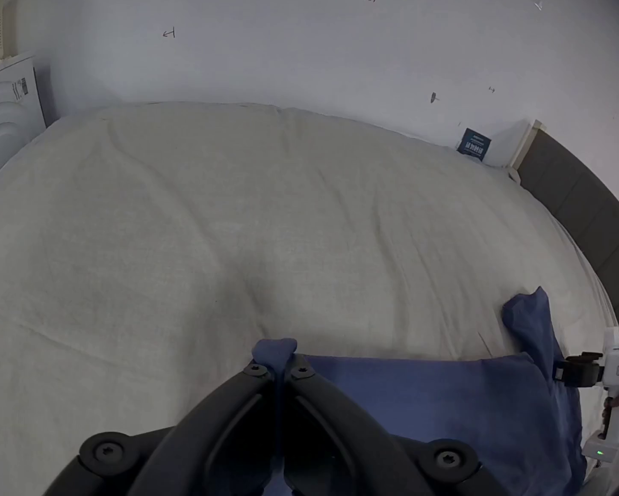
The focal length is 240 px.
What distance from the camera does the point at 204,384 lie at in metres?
0.17

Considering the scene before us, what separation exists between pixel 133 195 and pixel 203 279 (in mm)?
198

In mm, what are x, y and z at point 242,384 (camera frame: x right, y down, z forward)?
(-24, 51, 79)

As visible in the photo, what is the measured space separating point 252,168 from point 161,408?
37.4 centimetres

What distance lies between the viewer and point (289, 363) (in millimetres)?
100

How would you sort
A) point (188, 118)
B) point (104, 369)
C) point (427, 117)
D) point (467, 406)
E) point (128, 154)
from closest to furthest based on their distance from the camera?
1. point (104, 369)
2. point (467, 406)
3. point (128, 154)
4. point (188, 118)
5. point (427, 117)

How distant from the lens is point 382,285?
0.29m

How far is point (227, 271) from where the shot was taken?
0.834ft

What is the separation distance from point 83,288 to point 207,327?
0.522 feet

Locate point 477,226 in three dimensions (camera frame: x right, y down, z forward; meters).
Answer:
(0.368, -0.045, 0.454)

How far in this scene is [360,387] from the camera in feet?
0.62

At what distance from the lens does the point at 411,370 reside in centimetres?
20.8

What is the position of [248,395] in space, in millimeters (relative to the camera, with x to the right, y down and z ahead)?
(-20, 51, 72)

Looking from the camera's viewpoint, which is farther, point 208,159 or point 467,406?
point 208,159

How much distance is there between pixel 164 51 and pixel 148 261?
82.0 cm

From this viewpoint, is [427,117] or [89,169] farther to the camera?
[427,117]

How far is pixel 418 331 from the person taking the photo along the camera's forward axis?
0.26 meters

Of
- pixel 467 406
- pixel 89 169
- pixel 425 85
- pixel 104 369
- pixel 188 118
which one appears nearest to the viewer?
pixel 104 369

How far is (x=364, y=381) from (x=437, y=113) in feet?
3.31

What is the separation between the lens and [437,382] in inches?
8.05

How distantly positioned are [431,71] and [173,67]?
0.93 m

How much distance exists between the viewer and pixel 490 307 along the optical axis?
30.9 centimetres

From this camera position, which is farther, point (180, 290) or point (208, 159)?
point (208, 159)
